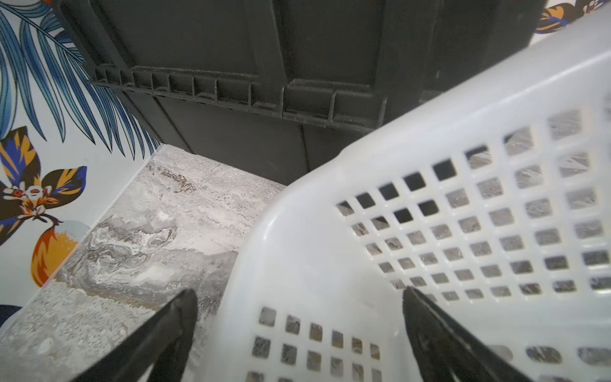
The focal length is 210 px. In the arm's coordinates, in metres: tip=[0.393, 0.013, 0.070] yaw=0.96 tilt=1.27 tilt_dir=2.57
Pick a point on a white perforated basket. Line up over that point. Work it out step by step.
White perforated basket: pixel (493, 235)
Spot straight below the gripper: (306, 316)
Error right in the image ≈ 0.088 m
Error up in the image ≈ 0.019 m
Image right, in the arm's axes = (cos(yaw), sin(yaw)) = (cos(0.96), sin(0.96)) = (0.574, 0.819)
Image up, in the arm's axes = (-sin(yaw), cos(yaw)) = (-0.819, 0.574)
Move = error right * image right + error up * image up = 0.088 * (0.574, 0.819) + 0.019 * (-0.819, 0.574) = (0.035, 0.083) m
New position = tip + move = (0.393, 0.013) + (0.035, 0.083) = (0.428, 0.096) m
Distance to move = sqrt(0.035^2 + 0.083^2) = 0.090 m
Lined up before the move (within 0.02 m)? 0.090 >= 0.02, so no
